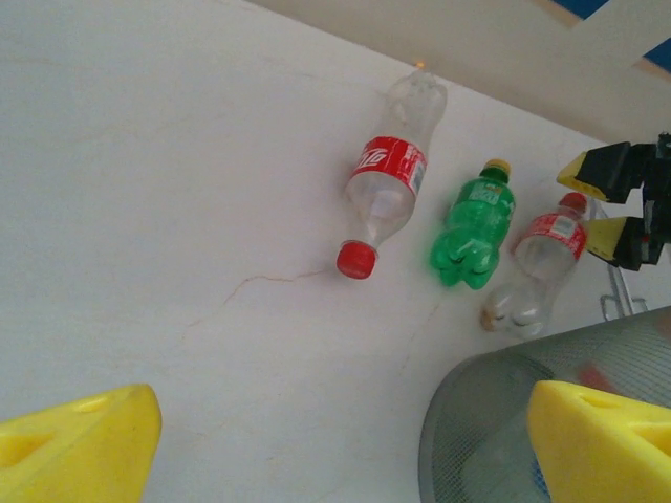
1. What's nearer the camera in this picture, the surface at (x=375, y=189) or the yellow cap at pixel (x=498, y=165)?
The surface at (x=375, y=189)
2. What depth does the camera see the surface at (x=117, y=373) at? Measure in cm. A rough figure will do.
26 cm
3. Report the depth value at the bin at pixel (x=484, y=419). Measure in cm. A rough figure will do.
31 cm
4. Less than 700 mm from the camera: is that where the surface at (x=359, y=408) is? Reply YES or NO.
YES
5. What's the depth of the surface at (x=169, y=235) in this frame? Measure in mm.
301 mm
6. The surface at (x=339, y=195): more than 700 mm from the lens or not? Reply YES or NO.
NO
